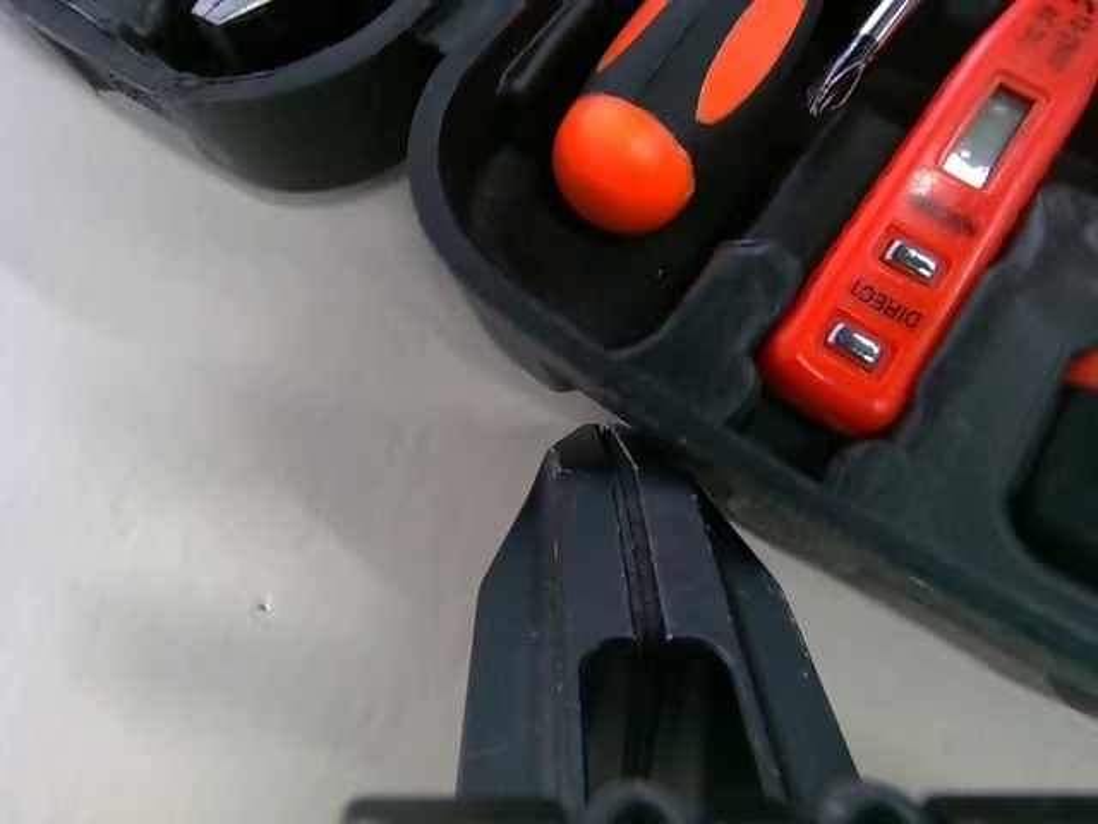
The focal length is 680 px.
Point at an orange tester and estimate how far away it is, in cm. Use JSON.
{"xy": [925, 239], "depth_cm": 9.1}
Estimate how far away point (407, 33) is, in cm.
9.8
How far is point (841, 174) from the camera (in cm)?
10.5
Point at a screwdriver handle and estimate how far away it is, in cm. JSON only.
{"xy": [663, 105], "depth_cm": 9.3}
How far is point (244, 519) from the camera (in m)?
0.102
